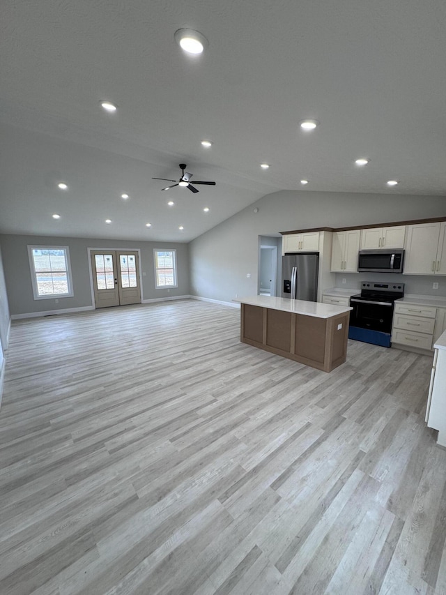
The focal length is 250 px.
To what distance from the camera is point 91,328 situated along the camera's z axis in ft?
19.8

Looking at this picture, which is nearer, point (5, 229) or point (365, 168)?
point (365, 168)

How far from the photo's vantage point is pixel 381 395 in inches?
117

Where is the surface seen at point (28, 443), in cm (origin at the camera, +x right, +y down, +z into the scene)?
(-178, 134, 226)

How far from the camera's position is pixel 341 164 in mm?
2914

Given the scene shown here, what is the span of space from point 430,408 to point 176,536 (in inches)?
91.8

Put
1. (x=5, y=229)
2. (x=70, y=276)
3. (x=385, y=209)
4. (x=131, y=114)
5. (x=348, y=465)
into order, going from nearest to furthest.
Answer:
(x=348, y=465), (x=131, y=114), (x=385, y=209), (x=5, y=229), (x=70, y=276)

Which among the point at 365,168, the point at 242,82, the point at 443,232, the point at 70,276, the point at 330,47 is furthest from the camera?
the point at 70,276

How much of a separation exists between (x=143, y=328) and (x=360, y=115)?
18.2 ft

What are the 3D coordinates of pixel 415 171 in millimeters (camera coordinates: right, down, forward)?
(2201, -1441, 2811)

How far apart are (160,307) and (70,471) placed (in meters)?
6.75

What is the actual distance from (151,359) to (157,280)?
19.9 ft

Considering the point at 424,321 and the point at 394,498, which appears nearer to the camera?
the point at 394,498

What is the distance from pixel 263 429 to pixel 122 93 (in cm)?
314

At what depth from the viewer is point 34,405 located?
2846 mm

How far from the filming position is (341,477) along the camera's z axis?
1.87 meters

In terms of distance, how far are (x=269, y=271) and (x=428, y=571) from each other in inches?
307

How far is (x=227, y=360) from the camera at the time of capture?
403 cm

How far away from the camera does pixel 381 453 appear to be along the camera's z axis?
6.86ft

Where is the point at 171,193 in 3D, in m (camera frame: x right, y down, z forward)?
(-1.26, -2.52, 5.96)

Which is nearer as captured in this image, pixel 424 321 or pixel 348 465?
pixel 348 465

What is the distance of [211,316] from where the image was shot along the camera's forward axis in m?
7.23

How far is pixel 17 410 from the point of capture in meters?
2.75
